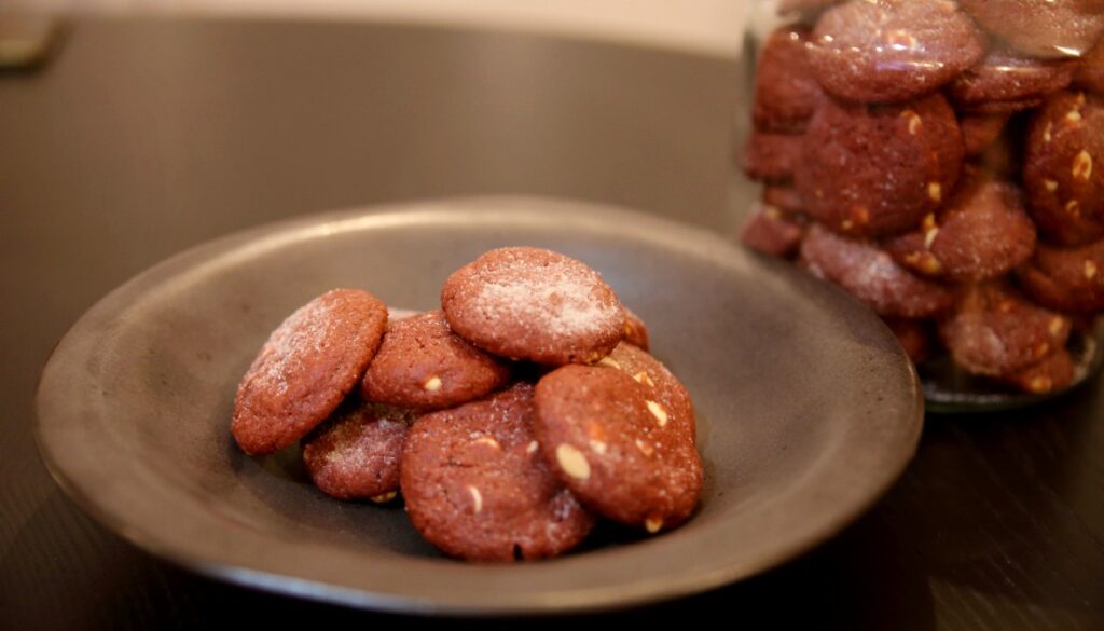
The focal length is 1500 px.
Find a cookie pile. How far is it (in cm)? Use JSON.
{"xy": [483, 407], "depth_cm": 41.4}
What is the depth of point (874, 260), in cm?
49.1
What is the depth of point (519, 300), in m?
0.416
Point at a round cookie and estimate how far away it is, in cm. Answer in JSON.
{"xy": [487, 484], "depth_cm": 39.5}
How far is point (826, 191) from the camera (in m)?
0.489
